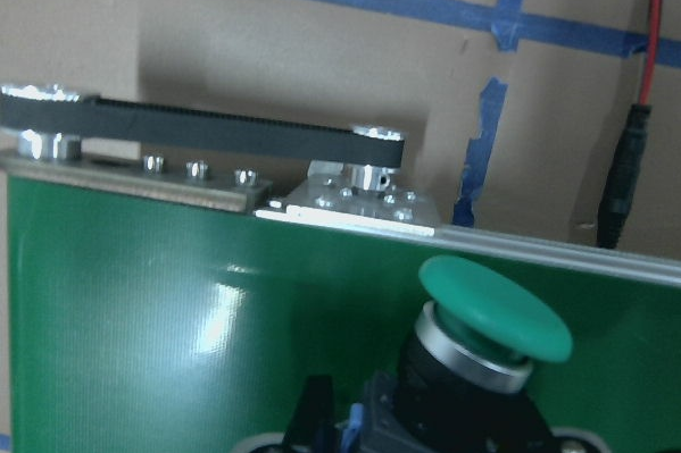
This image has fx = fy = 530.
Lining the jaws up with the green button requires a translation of 1 centimeter to the right and 4 centimeters up.
